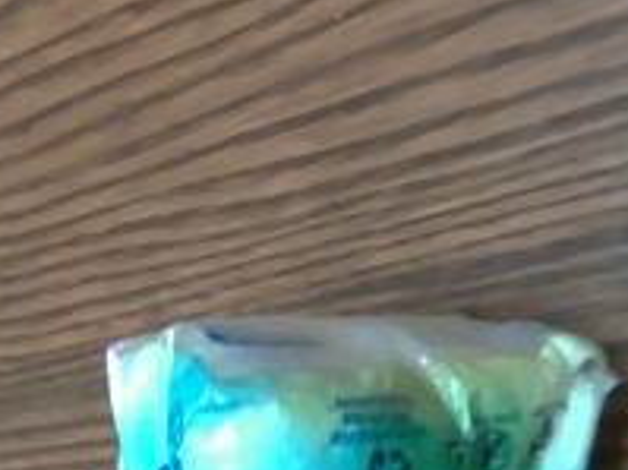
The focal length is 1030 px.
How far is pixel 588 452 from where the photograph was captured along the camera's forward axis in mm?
115

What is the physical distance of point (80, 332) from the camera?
0.593 feet

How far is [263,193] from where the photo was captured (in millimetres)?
154

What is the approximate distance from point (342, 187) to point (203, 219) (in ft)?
0.09

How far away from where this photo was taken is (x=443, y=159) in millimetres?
135

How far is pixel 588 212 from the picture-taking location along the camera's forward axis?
0.12 metres

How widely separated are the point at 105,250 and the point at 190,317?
24mm

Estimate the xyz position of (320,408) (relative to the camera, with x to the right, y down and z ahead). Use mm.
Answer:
(0, 15, 87)

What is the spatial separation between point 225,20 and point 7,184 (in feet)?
0.20

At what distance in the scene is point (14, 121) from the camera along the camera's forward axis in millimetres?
195

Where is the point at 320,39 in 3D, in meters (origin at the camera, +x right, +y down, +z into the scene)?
(0.001, -0.027, 0.148)

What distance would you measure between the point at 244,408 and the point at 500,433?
3.4 cm

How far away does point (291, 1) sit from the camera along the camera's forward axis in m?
0.15

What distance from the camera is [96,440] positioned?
7.00 inches

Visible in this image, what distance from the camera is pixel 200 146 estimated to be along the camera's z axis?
163 millimetres

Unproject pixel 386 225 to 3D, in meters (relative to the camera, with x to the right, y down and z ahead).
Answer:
(0.010, -0.001, 0.140)

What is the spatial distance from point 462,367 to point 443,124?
1.56 inches
